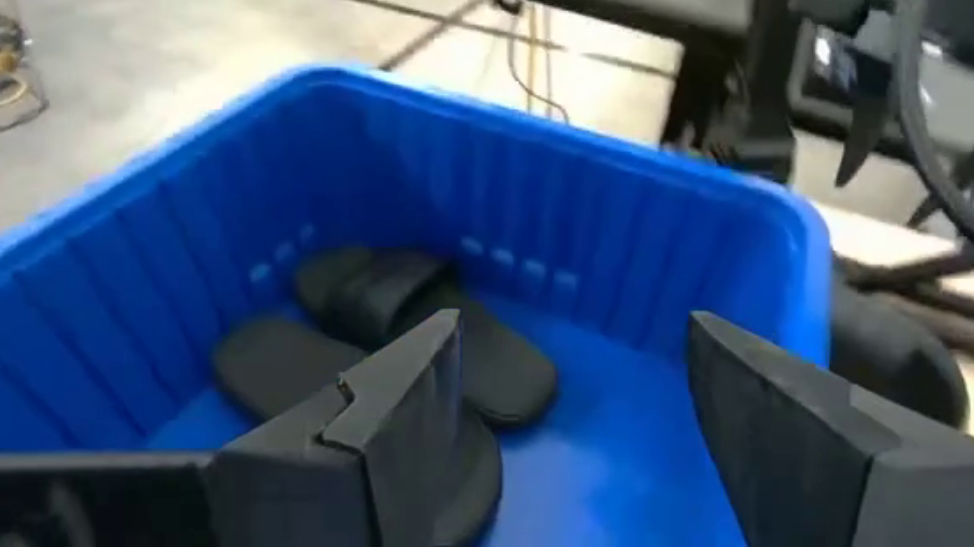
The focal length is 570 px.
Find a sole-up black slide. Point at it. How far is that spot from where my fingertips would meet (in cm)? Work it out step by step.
Where the fingertips would meet: at (576, 334), depth ≈ 11.0 cm
Sole-up black slide: at (367, 292), depth ≈ 48.6 cm
Forward = object depth - fingertip depth = 48.6 - 11.0 = 37.6 cm
Right of the fingertips ≈ -14.3 cm
Down from the fingertips ≈ 3.0 cm
Distance = √(forward² + right² + down²) = √(37.6² + (-14.3)² + 3.0²) = 40.3 cm
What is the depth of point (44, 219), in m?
0.330
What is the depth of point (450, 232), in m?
0.540
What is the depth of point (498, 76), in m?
2.683
